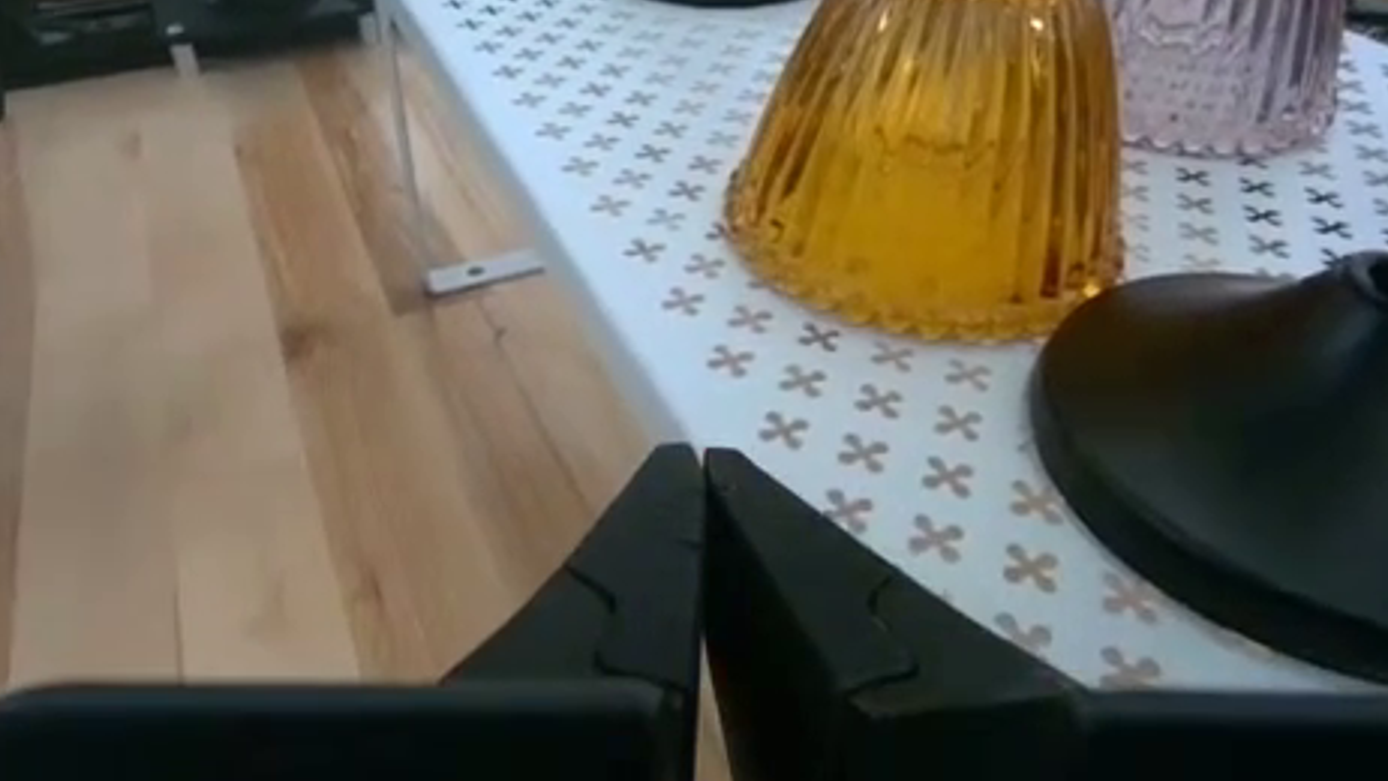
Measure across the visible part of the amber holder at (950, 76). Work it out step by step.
Real size ~ 4.9 cm
Opposite edges: (793, 50), (1111, 60)
Size in the image = sqrt((1111 - 793)**2 + (60 - 50)**2) = 318 px
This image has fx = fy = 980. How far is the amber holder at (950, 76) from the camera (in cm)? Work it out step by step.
Distance = focal length * real size / size in the image = 980 * 4.9 / 318 = 15.1 cm
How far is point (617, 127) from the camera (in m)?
0.20
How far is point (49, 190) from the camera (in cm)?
45.7
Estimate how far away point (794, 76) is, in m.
0.17
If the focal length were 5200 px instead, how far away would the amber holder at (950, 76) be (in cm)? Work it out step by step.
Distance = focal length * real size / size in the image = 5200 * 4.9 / 318 = 80.1 cm
